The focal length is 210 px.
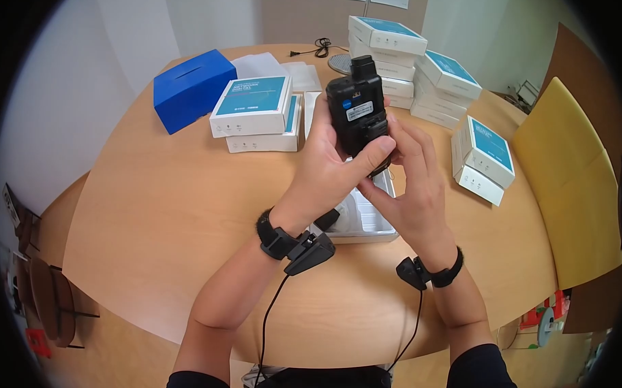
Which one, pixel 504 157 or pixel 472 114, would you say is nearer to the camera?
pixel 504 157

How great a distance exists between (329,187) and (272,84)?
1.273 ft

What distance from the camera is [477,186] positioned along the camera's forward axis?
434mm

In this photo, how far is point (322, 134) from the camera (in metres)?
0.196

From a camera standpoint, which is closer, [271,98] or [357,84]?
[357,84]

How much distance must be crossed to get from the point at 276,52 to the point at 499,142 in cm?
93.7

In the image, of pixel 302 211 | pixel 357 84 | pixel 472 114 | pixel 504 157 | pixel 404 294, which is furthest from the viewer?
pixel 472 114

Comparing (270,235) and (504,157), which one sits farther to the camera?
(504,157)

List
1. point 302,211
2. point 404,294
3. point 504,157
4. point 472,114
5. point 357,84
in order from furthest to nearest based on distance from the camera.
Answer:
point 472,114, point 504,157, point 404,294, point 302,211, point 357,84

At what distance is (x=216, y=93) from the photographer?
52.0 cm

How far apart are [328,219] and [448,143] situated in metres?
0.484

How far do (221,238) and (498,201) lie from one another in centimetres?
72.5

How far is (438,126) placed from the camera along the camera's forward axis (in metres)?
0.592

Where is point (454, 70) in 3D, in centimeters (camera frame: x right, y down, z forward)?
(41.6, -36.9, 42.5)

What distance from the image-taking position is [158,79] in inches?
19.95

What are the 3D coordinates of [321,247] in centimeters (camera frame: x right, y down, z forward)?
(1.2, 6.4, 24.4)

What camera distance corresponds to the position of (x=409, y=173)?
0.194 meters

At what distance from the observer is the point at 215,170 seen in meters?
0.468

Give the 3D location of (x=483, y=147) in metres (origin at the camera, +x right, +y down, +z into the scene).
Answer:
(0.460, -0.133, 0.412)

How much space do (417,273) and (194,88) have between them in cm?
68.6

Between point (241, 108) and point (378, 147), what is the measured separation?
1.168ft

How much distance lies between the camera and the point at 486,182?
0.427 metres

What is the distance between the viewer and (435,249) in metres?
0.225
